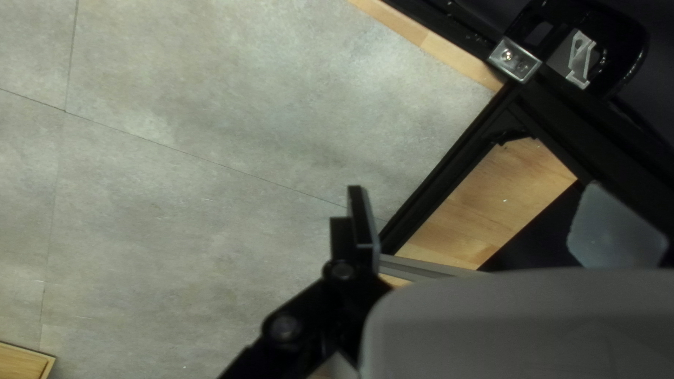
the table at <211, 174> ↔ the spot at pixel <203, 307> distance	208 millimetres
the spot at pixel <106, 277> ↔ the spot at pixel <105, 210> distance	105 millimetres
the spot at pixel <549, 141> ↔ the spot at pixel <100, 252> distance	424 millimetres
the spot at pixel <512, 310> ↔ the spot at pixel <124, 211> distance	371 millimetres
